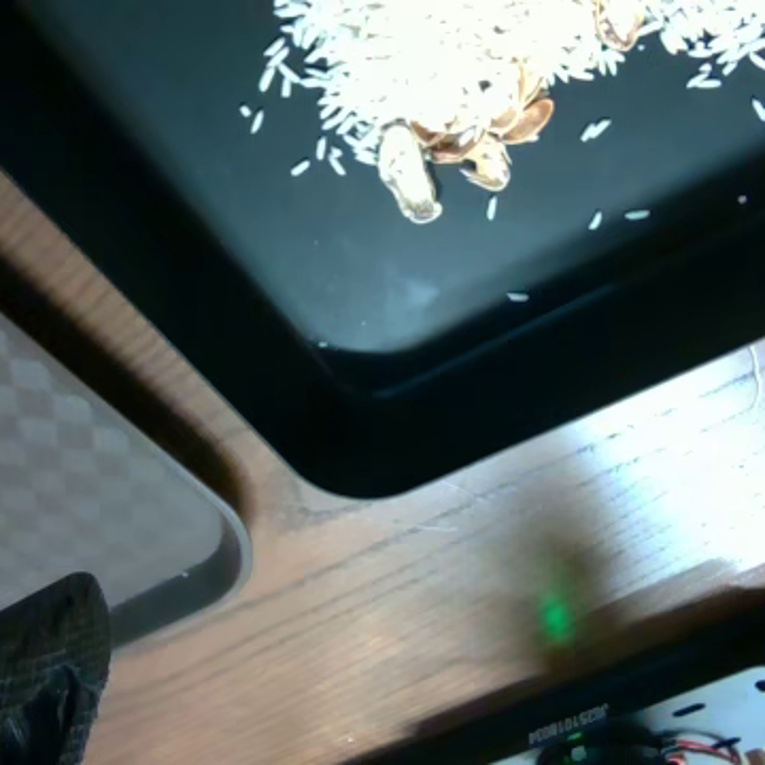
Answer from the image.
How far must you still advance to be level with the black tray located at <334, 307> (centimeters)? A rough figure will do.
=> 14 cm
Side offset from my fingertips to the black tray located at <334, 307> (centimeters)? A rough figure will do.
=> 3 cm to the left
